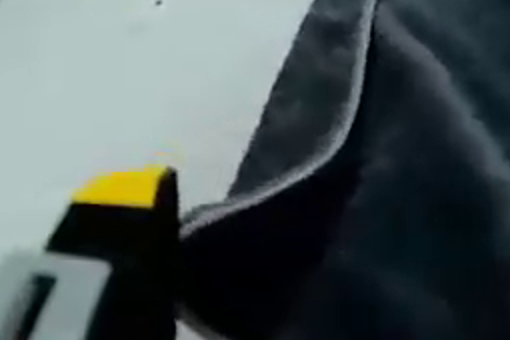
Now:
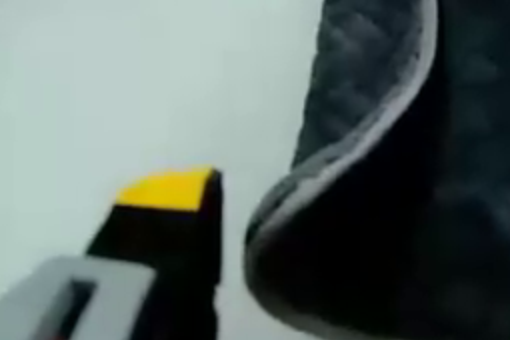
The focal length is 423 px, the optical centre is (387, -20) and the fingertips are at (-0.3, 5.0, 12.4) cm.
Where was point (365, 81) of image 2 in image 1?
[286, 155]
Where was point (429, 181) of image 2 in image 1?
[322, 246]
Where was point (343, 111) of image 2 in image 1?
[263, 175]
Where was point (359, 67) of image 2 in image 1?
[285, 143]
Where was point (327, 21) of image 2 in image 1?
[272, 100]
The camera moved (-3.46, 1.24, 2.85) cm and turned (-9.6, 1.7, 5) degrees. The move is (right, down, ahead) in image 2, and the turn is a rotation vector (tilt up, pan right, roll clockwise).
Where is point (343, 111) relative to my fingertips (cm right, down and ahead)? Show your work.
In image 1: (263, 175)
Lens distortion: too large to triangulate
Depth by eye ≈ 20.8 cm
Right of the camera ≈ -2.3 cm
Down from the camera ≈ 6.6 cm
Offset = (right, down, depth) − fingertips = (-2.3, 6.6, 20.8) − (-0.3, 5.0, 12.4) = (-2.0, 1.6, 8.4) cm
Would the fingertips close on that exact spot? no
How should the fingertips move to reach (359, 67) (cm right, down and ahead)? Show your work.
In image 1: (285, 143)
Lens distortion: too large to triangulate
Depth by eye ≈ 22.5 cm
Right of the camera = (x − centre x) × depth / focal length = (359 − 387) × 22.5 / 423 = -1.5 cm
Down from the camera = (y − centre y) × depth / focal length = (67 − (-20)) × 22.5 / 423 = 4.6 cm
Offset = (right, down, depth) − fingertips = (-1.5, 4.6, 22.5) − (-0.3, 5.0, 12.4) = (-1.2, -0.4, 10.1) cm
Would the fingertips close on that exact spot? no
